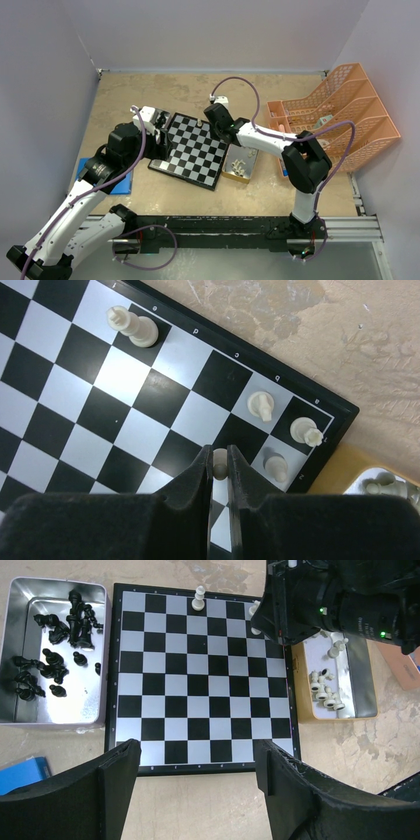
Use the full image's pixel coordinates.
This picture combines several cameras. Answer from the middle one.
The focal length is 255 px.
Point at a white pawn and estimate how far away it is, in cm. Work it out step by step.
Location: (276, 465)
Edge pixels: (268, 459), (287, 476)
Span in the image = √((287 - 268)² + (476 - 459)²) = 25 px
True span ≈ 1.8 cm
Distance from the camera = focal length × true span / span in the image = 255 × 1.8 / 25 = 18.4 cm
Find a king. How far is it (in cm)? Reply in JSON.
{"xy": [134, 327], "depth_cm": 14.3}
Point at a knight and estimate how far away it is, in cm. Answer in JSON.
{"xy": [261, 404], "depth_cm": 16.2}
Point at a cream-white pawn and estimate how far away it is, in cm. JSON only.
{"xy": [220, 460], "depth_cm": 14.0}
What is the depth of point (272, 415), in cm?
17.6
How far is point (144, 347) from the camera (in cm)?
17.3
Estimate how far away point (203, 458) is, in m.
0.118
